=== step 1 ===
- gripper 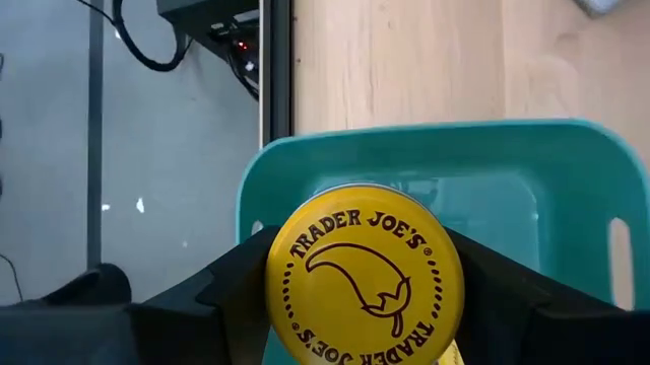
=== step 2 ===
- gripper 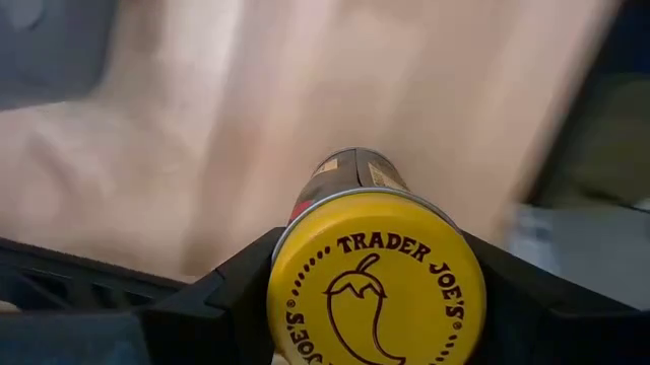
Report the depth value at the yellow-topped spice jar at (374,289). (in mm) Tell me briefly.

Looks like 68 millimetres.

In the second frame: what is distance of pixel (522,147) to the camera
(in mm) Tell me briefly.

183 millimetres from the camera.

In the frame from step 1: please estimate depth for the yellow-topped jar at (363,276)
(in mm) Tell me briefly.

Looks like 73 millimetres.

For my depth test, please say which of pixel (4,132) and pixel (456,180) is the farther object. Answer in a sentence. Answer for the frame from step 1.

I'd go with pixel (4,132).

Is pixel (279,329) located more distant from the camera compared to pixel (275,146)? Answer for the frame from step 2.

no

